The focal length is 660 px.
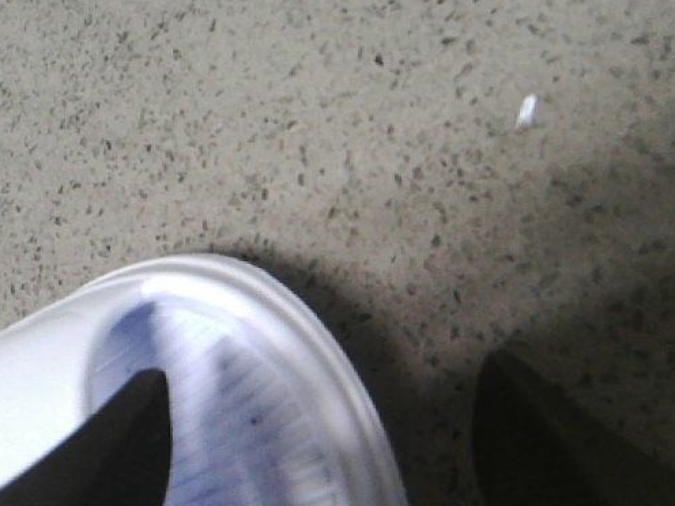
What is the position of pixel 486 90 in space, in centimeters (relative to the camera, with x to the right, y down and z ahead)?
(3.2, -3.4, 14.1)

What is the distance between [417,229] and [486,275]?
0.059 feet

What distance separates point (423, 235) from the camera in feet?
0.464

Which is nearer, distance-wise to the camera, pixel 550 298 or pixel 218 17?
pixel 550 298

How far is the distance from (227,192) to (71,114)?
2.66 inches

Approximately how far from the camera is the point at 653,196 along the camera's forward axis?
123 millimetres

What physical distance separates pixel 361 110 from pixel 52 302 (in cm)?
10.4

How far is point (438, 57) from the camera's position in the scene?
5.80 inches

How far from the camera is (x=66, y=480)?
7.9cm

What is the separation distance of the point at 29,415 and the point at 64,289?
6.6 cm

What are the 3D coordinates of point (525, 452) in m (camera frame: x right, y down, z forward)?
(0.026, 0.028, 0.094)

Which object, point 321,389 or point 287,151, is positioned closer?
point 321,389

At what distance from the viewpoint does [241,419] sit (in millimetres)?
131

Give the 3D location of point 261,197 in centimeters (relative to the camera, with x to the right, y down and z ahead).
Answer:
(-1.9, -1.4, 16.2)

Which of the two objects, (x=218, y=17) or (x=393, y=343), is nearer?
(x=393, y=343)

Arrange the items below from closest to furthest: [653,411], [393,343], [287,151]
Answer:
[653,411] < [393,343] < [287,151]

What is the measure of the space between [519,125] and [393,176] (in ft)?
0.093

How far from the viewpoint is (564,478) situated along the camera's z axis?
0.082 metres

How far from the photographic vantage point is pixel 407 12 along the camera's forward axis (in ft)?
0.503

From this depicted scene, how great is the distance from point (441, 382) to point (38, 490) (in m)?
0.079

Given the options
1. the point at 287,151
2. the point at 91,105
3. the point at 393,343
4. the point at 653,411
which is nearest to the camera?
the point at 653,411

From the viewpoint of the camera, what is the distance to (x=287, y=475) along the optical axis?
0.404 ft

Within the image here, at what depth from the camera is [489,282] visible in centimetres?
13.3
